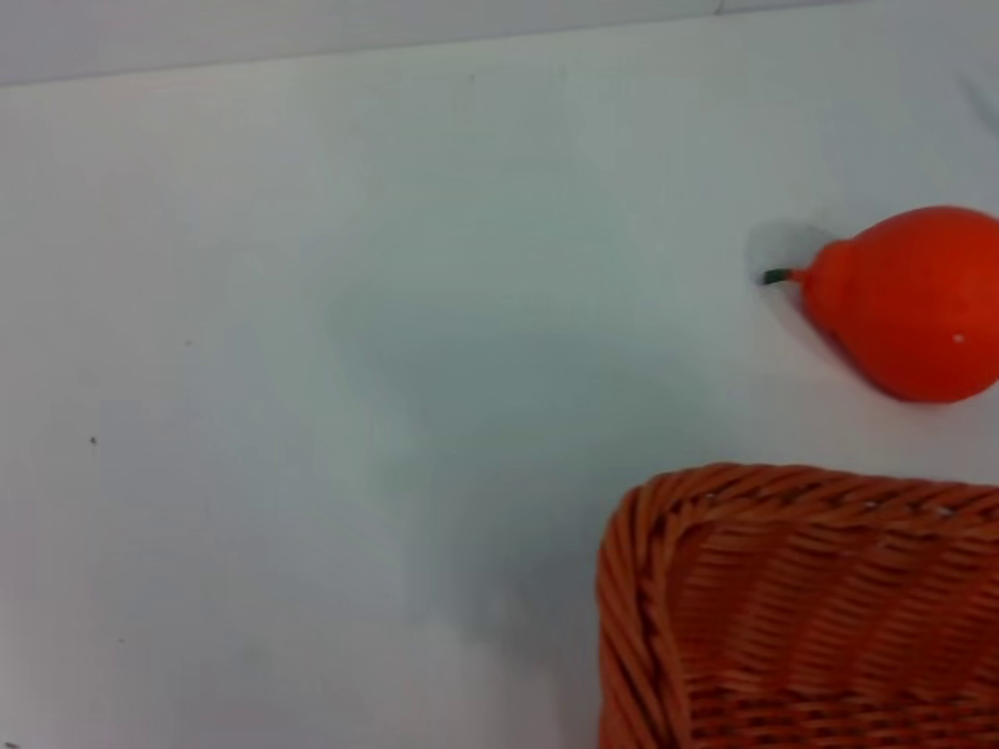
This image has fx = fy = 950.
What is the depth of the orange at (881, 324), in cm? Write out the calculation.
Real span ≈ 6.8 cm
Edges: (881, 222), (881, 389)
Span in the image = 389 − 222 = 167 px
Distance = focal length × real span / span in the image = 950 × 6.8 / 167 = 38.7 cm
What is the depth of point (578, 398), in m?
0.346
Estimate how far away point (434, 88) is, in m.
0.424
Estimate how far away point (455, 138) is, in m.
0.409
